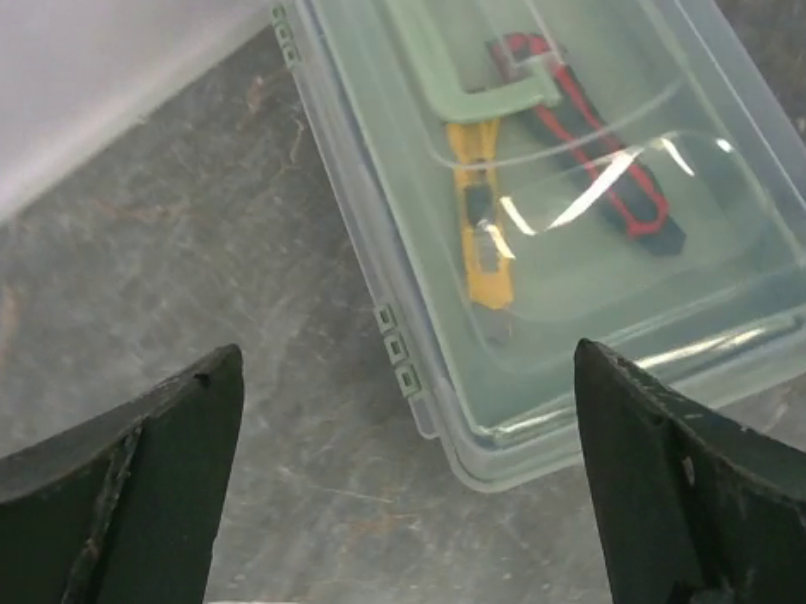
> How far must I push the gripper forward so the fingertips line up with the box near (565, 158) in millimeters?
190
> Give the lateral move that would center the gripper on the box. (Unit: millimeters) Positive means right.
80
